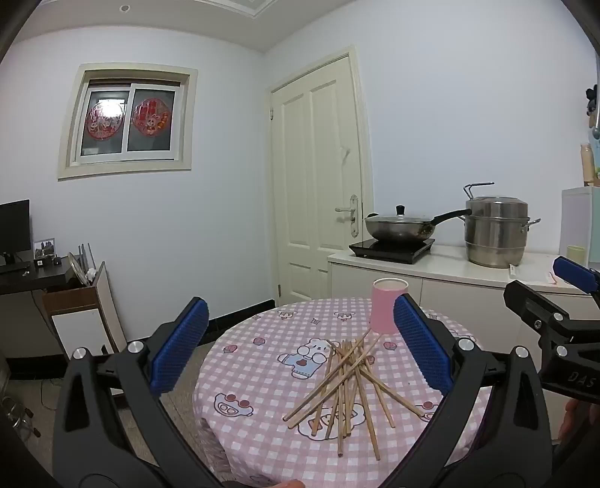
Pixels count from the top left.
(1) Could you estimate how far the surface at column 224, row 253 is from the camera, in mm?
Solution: 1739 mm.
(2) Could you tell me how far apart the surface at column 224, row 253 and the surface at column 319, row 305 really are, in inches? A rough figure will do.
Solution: 51 in.
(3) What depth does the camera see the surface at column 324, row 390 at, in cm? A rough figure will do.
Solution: 30 cm.
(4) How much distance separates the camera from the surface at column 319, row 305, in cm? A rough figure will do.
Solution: 63 cm.
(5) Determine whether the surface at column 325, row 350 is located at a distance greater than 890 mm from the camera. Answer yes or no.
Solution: No.
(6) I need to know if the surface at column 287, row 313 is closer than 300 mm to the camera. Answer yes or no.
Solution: No.
